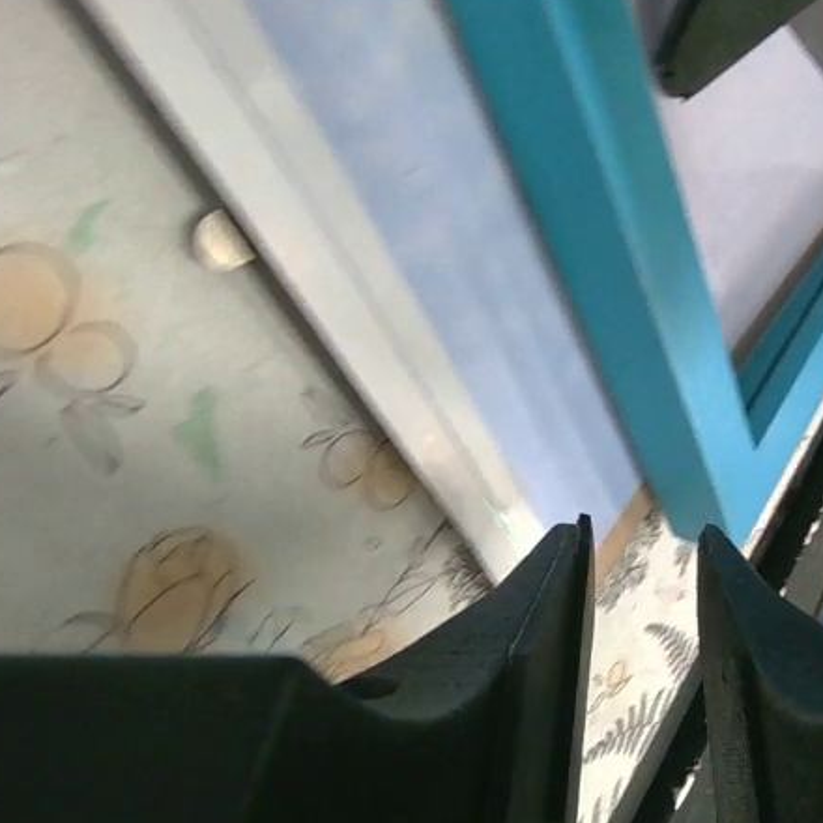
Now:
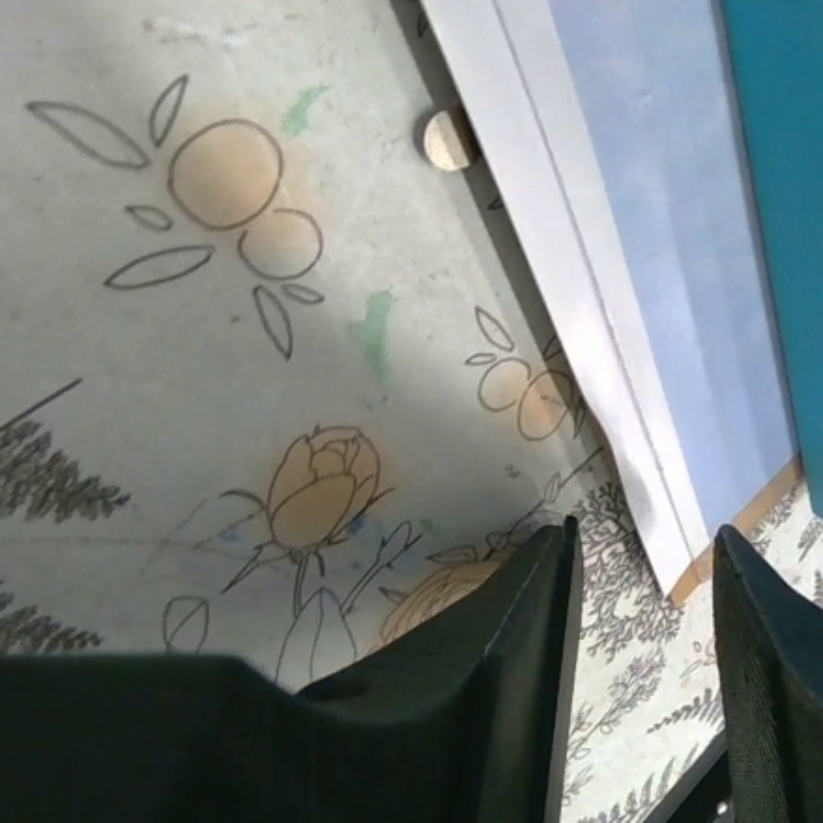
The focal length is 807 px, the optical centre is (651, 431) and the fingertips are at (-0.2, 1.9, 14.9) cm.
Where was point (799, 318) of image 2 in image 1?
[615, 354]
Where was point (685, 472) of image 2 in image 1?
[533, 520]
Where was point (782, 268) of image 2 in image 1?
[589, 309]
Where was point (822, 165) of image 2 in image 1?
[600, 208]
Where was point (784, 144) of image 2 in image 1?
[560, 196]
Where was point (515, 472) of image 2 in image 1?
[376, 543]
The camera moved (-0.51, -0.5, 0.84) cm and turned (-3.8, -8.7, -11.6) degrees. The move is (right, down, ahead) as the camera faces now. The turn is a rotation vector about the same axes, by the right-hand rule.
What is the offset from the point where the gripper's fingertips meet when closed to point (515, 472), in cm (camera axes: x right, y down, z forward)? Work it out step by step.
Same point in image 1: (376, 543)
Lens distortion: small
Without the rotation = (376, 543) rotated by (3.8, 8.7, 11.6) degrees = (497, 443)
Disparity in y = 443 − 472 = -29 px
Pixels from centre = 443 − 431 = 12 px
Depth = (focal length × move down − pixels from centre × move ahead) / disparity = (807 × (-0.5) − 12 × 0.84) / (-29) = (-403.5 − 10.08) / (-29) = -413.58 / (-29) = 14.3 cm
Right of the camera = (x − centre x) × depth / focal length = (515 − 651) × 14.3 / 807 = -2.4 cm
Down from the camera = (y − centre y) × depth / focal length = (472 − 431) × 14.3 / 807 = 0.7 cm
Offset = (right, down, depth) − fingertips = (-2.4, 0.7, 14.3) − (-0.2, 1.9, 14.9) = (-2.2, -1.2, -0.6) cm
Between the fingers? maybe
